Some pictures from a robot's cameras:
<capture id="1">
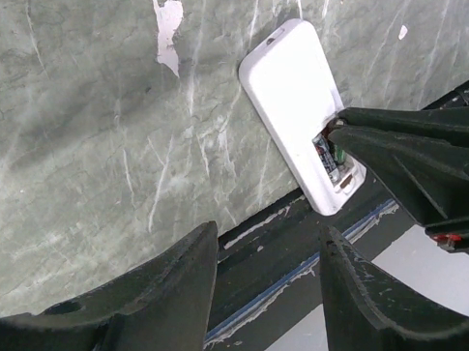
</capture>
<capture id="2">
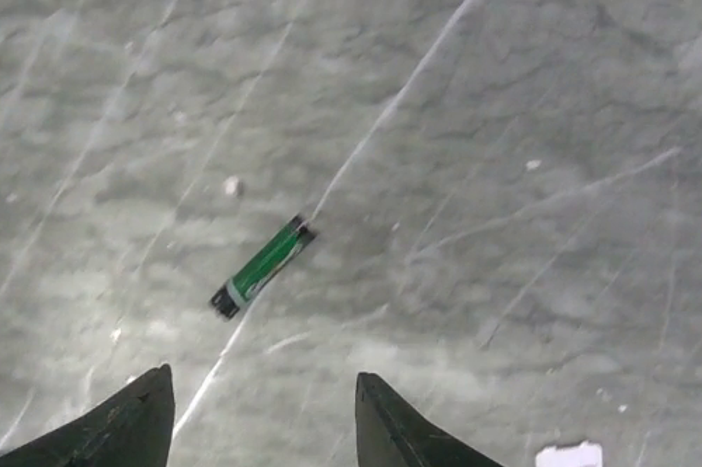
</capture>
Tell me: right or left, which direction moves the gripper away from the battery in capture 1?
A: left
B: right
A
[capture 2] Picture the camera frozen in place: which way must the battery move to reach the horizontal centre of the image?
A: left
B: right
B
